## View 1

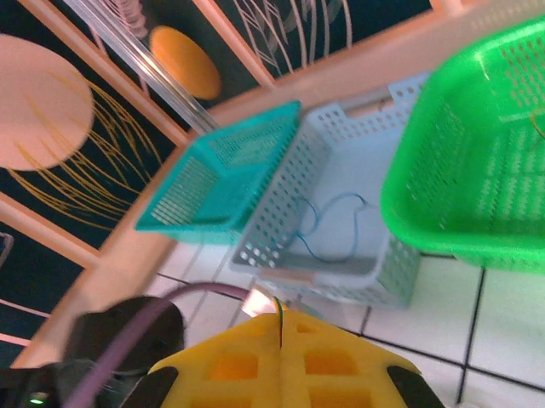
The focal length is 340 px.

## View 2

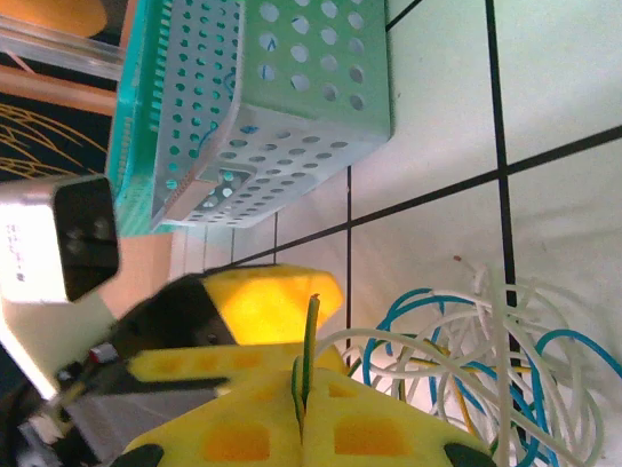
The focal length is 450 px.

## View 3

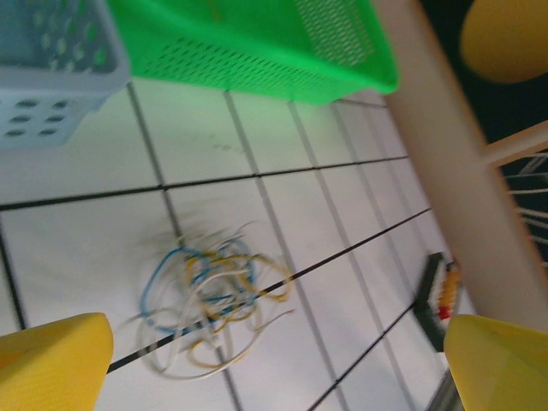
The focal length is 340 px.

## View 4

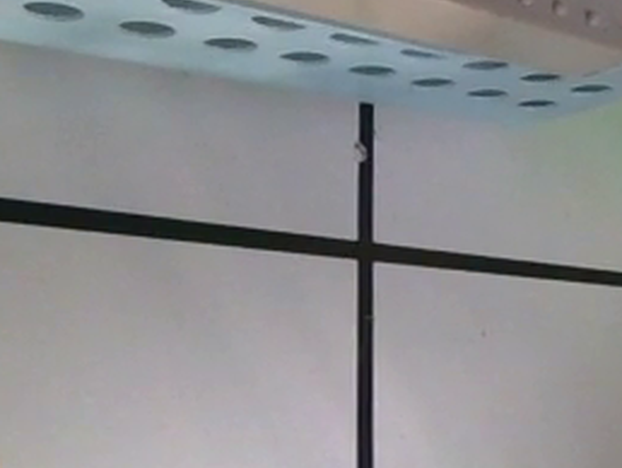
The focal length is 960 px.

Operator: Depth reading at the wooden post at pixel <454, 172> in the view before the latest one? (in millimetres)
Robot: Roughly 625 mm.
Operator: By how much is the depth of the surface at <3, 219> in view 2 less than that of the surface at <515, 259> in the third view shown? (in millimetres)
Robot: 435 mm.
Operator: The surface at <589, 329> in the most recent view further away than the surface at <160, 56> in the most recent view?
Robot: Yes.
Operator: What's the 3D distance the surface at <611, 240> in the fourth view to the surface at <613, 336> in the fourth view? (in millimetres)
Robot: Roughly 25 mm.
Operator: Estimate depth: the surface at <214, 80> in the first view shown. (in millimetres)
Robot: Roughly 742 mm.
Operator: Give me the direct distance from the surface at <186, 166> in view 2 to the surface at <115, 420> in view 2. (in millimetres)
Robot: Roughly 271 mm.
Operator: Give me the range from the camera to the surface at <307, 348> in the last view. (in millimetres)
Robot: Roughly 189 mm.
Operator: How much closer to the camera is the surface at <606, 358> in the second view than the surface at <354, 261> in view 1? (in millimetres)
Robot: 281 mm.
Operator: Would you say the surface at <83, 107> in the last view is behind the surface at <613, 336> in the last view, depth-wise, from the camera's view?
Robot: No.
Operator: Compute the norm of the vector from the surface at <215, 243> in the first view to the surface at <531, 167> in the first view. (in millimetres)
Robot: Roughly 483 mm.
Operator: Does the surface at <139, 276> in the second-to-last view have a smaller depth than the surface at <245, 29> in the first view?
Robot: Yes.
